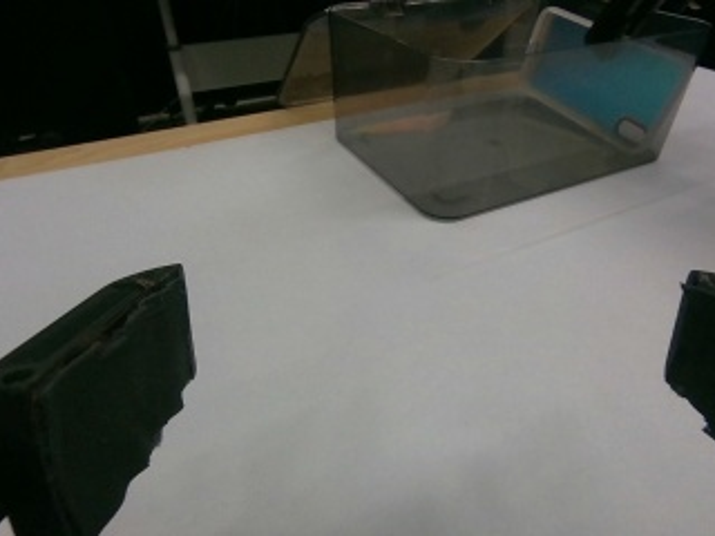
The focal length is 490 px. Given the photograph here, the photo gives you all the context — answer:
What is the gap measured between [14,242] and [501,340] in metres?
0.282

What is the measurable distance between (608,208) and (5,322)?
1.156ft

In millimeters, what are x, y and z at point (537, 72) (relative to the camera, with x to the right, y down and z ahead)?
(101, -109, 265)

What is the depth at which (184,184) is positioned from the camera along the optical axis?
347mm

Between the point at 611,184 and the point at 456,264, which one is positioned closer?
the point at 456,264

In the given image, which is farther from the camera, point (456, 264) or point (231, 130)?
point (231, 130)

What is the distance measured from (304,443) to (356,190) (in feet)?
0.636

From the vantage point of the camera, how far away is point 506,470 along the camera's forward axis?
6.86 inches

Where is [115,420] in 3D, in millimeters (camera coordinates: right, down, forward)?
(-33, 21, 67)

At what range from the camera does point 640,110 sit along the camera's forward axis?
32.6cm

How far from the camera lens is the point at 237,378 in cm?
21.0

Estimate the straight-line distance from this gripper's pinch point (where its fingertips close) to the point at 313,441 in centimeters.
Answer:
10.1

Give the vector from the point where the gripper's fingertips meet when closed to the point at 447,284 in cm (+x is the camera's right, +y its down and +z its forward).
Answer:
(3.2, 0.2, 14.6)

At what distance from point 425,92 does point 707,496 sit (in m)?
0.224

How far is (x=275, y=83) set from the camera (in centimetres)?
172.6

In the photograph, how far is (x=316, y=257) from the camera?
277mm

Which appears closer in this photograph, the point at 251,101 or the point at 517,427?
the point at 517,427

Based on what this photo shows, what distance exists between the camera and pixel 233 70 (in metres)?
1.631

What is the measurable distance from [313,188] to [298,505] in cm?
22.1

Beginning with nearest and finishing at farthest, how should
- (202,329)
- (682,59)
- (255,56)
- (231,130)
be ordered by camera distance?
(202,329) → (682,59) → (231,130) → (255,56)

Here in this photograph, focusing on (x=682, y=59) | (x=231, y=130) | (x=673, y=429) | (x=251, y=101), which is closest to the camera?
(x=673, y=429)

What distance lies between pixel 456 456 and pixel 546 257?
0.465 ft

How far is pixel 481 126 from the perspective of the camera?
26.9 cm

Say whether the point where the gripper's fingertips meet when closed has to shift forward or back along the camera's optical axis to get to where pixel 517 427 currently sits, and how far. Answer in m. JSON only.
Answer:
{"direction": "forward", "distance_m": 0.076}

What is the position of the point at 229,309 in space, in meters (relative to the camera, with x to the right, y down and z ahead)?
(-0.063, 0.021, 0.245)

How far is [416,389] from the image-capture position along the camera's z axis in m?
0.204

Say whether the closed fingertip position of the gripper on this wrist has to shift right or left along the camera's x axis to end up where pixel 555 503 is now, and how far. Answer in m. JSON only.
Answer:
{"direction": "right", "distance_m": 0.052}
